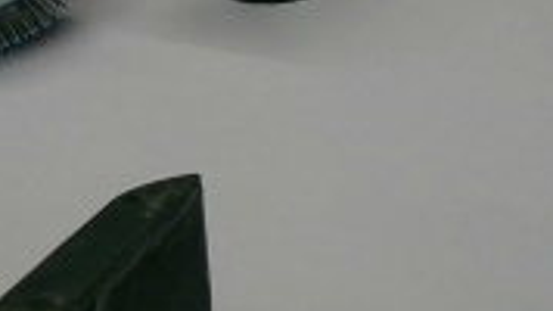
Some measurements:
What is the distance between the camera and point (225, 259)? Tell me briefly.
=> Roughly 22.7 centimetres.
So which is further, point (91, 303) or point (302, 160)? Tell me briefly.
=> Point (302, 160) is farther.
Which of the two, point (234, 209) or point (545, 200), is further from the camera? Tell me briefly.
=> Point (234, 209) is the more distant one.
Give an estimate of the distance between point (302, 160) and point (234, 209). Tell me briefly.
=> Looks like 3.2 centimetres.
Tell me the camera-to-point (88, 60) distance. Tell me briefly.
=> 35.4 centimetres or so.
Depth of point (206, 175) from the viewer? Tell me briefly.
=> Depth: 26.3 centimetres.
